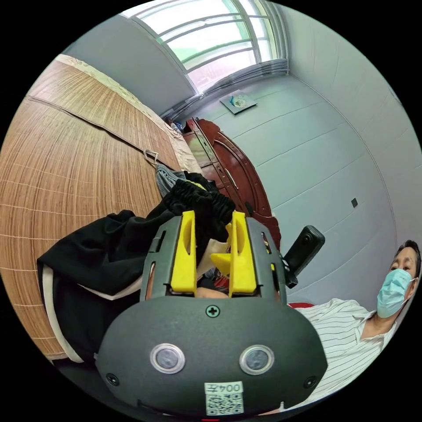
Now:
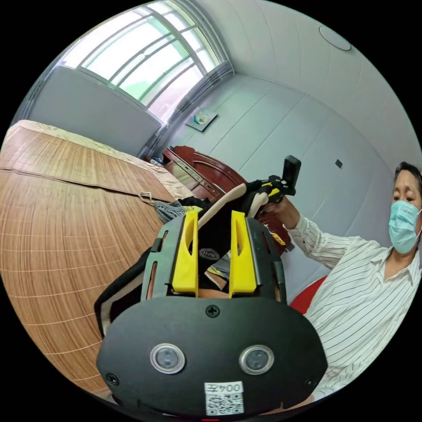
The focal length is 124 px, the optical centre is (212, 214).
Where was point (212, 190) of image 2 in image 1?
[222, 176]
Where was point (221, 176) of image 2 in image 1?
[236, 165]
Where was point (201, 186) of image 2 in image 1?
[213, 167]
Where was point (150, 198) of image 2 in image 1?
[155, 158]
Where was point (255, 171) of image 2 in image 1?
[272, 174]
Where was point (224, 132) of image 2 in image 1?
[256, 124]
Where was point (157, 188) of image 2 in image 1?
[167, 152]
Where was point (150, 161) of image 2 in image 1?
[170, 124]
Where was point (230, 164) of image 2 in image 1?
[250, 157]
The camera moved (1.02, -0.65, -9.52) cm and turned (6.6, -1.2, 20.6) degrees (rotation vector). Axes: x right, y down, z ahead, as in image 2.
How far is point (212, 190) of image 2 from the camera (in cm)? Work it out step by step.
In image 1: (222, 176)
Lens distortion: small
Without the rotation = (222, 176) rotated by (-6.6, 1.2, -20.6) degrees = (213, 189)
Disparity in x = 213 - 212 = 1 px, too small to triangulate
Estimated depth ≈ 160.6 cm
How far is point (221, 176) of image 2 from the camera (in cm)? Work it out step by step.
In image 1: (236, 165)
Lens distortion: small
Without the rotation = (236, 165) rotated by (-6.6, 1.2, -20.6) degrees = (222, 175)
Disparity in x = 222 - 221 = 1 px, too small to triangulate
Estimated depth ≈ 173.1 cm
